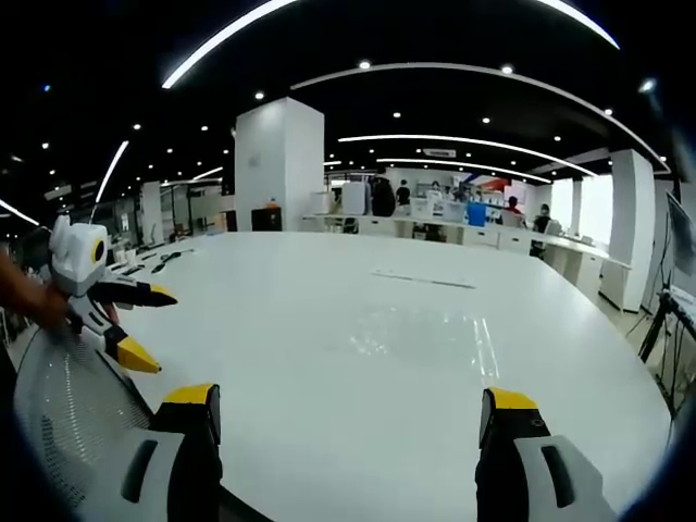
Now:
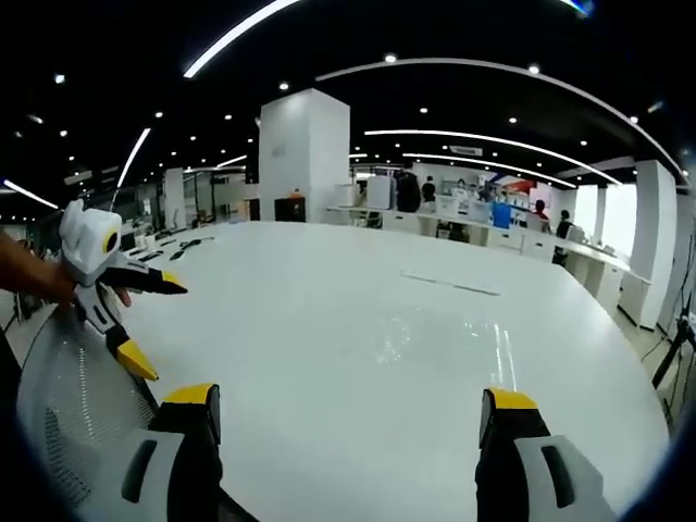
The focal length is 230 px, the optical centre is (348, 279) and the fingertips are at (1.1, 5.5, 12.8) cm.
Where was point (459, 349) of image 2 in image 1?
[441, 342]
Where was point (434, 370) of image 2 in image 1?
[417, 361]
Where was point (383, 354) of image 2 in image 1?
[367, 350]
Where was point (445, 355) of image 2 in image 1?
[426, 347]
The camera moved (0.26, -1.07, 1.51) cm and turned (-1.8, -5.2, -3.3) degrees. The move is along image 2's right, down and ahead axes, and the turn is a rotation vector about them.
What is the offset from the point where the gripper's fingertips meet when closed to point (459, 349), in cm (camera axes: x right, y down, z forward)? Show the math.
Same point in image 1: (441, 342)
Lens distortion: too large to triangulate
Depth ≈ 31.7 cm
Right of the camera ≈ 17.3 cm
Down from the camera ≈ 10.9 cm
Offset = (right, down, depth) − fingertips = (17.3, 10.9, 31.7) − (1.1, 5.5, 12.8) = (16.2, 5.4, 18.9) cm
Between the fingers? no
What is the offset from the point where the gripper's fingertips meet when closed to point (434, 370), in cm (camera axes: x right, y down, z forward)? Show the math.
Same point in image 1: (417, 361)
Lens distortion: too large to triangulate
Depth ≈ 28.0 cm
Right of the camera ≈ 11.7 cm
Down from the camera ≈ 12.4 cm
Offset = (right, down, depth) − fingertips = (11.7, 12.4, 28.0) − (1.1, 5.5, 12.8) = (10.6, 6.9, 15.2) cm
Between the fingers? no
